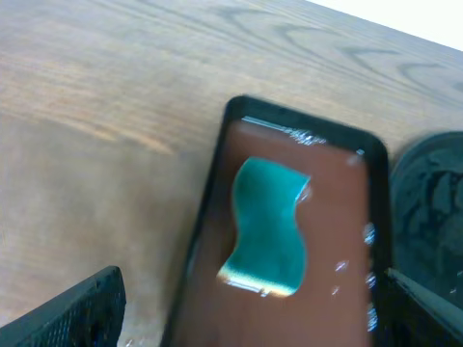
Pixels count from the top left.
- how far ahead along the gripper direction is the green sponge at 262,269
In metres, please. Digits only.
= 0.132
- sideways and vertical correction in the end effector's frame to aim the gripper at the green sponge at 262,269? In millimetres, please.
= 10 right, then 117 down
